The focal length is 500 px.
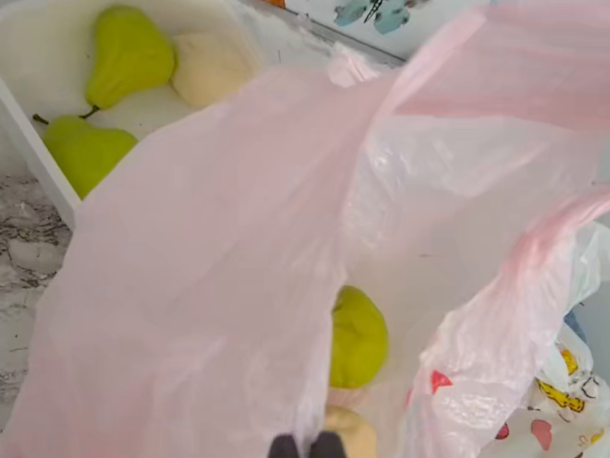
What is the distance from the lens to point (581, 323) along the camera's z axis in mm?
849

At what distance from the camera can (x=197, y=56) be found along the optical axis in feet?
1.501

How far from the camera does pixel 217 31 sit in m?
0.482

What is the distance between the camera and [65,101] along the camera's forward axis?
1.420 feet

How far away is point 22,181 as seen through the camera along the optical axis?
15.52 inches

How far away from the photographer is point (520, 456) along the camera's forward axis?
19.66 inches

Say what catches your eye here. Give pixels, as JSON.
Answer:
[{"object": "green pear", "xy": [359, 336]}, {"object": "cream pear", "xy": [354, 450]}]
